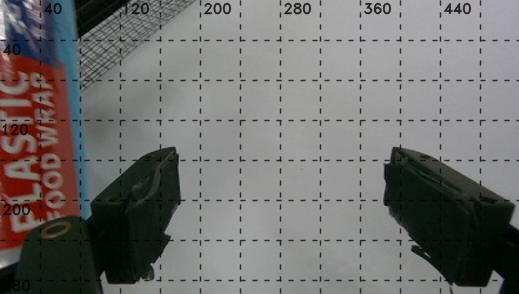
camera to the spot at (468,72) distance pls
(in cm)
22.6 cm
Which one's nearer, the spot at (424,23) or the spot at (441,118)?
the spot at (441,118)
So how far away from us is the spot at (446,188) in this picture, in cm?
7.1 cm
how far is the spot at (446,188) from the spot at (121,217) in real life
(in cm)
8.4 cm
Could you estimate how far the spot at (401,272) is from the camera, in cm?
16.0 cm
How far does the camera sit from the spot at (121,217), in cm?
6.4 cm
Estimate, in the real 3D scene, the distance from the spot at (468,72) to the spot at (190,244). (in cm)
27.1 cm
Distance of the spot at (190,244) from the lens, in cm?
20.6 cm
